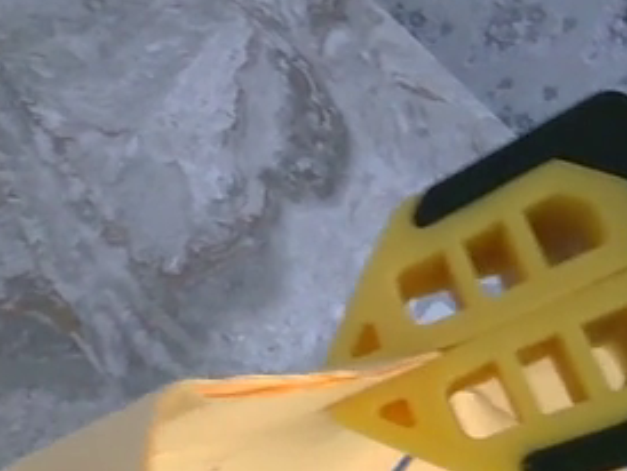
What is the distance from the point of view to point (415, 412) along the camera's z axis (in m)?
0.151

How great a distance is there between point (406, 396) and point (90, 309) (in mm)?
200

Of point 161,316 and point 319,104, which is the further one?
point 319,104

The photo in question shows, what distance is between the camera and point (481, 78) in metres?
0.706

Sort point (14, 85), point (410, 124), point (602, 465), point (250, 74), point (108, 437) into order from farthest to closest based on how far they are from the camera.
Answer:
point (410, 124) → point (250, 74) → point (14, 85) → point (602, 465) → point (108, 437)

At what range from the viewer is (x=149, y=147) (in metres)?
0.396

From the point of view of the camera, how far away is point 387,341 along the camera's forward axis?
15.4cm

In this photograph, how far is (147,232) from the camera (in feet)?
1.202

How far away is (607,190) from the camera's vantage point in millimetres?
140

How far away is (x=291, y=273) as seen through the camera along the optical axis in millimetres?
413

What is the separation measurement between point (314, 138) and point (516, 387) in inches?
13.77

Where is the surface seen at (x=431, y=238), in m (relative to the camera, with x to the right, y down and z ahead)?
(0.019, 0.000, 0.152)

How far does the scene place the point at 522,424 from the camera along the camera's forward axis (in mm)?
143

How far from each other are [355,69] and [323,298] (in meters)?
0.192

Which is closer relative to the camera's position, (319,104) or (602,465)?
(602,465)

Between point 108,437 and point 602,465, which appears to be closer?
point 108,437

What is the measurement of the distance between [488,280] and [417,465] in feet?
0.233

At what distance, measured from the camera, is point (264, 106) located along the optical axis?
471mm

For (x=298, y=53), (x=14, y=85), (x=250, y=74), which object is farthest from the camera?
(x=298, y=53)

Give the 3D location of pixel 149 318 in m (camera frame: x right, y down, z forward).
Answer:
(-0.063, 0.032, 0.343)

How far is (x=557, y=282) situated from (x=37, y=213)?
0.239 meters

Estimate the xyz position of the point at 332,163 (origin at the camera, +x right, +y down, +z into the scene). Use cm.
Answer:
(0.9, -3.9, 48.3)

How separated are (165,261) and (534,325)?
0.789 ft
